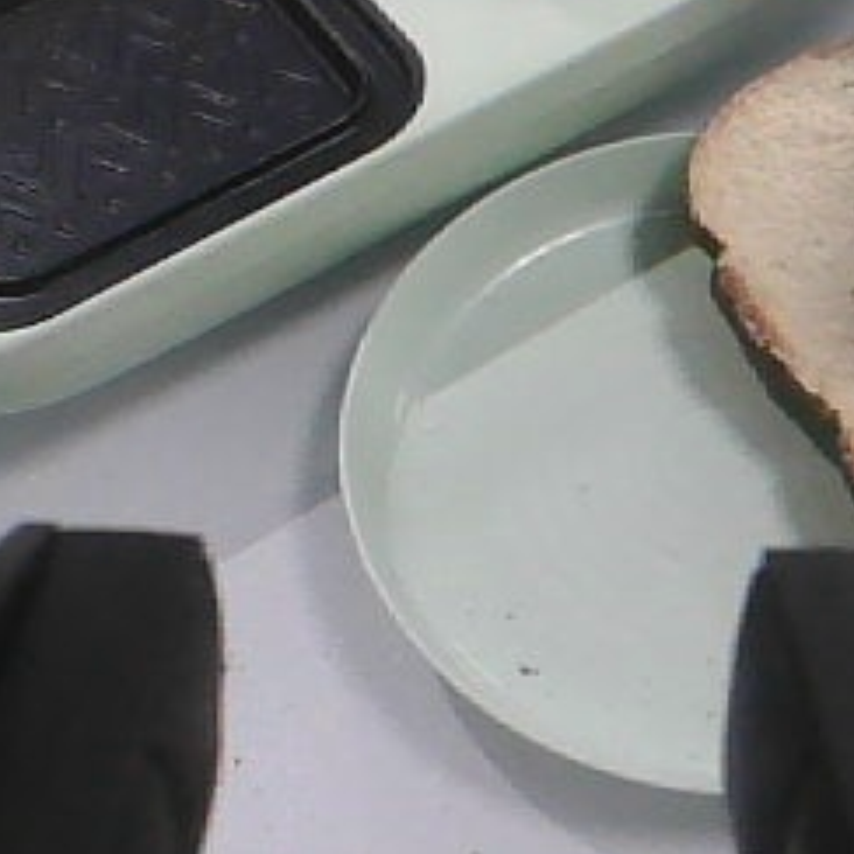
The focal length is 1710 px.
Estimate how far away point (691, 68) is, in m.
0.472
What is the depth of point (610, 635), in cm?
39.4
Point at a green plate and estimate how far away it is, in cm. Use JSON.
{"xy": [572, 460], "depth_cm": 42.5}
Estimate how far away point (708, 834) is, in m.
0.368
